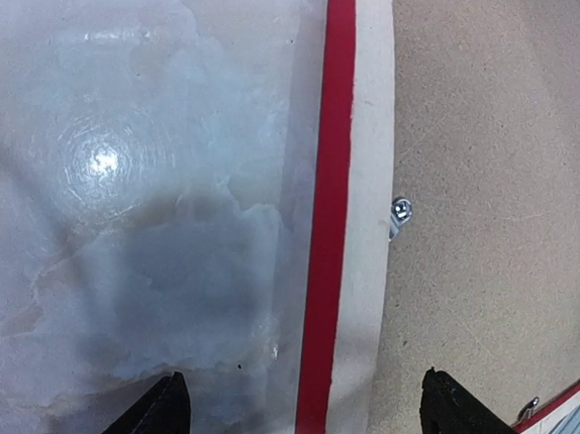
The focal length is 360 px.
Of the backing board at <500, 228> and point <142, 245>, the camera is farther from the backing board at <500, 228>.
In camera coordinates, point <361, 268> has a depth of 4 inches.
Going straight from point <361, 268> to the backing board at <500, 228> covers 3 inches.
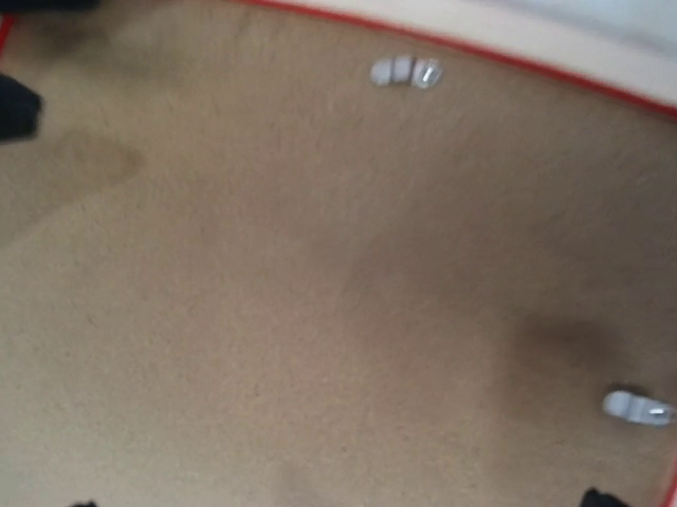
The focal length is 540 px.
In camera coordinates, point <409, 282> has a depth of 7 inches.
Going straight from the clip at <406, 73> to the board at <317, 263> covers 3 inches.
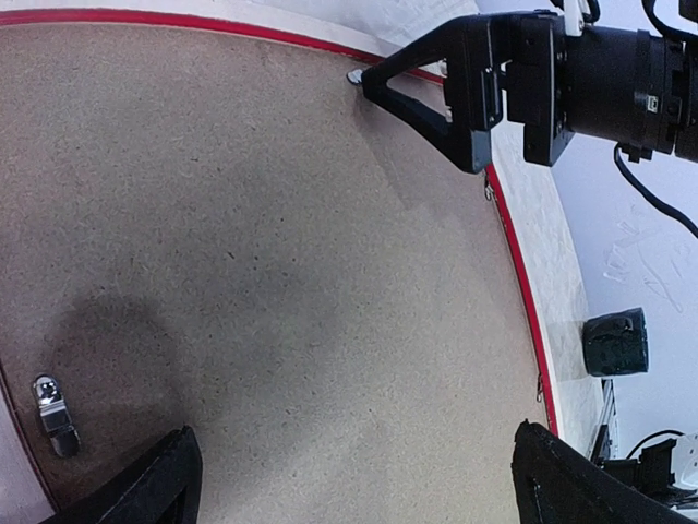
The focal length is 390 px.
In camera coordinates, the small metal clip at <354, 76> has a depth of 8 inches.
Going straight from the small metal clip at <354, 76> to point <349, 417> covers 7 inches.
